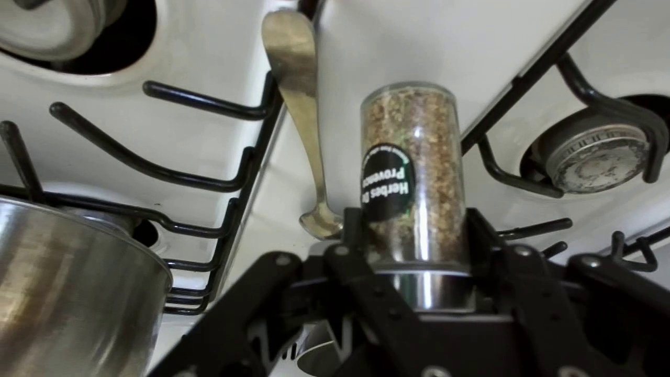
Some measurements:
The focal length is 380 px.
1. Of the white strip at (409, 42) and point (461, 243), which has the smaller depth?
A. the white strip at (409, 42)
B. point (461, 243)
B. point (461, 243)
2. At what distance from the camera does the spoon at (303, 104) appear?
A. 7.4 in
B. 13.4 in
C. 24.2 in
A. 7.4 in
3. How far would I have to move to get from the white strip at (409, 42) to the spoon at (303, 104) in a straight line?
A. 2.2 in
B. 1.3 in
A. 2.2 in
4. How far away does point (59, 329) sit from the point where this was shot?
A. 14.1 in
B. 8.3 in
B. 8.3 in
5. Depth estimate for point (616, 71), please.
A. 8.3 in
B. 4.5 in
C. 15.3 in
A. 8.3 in
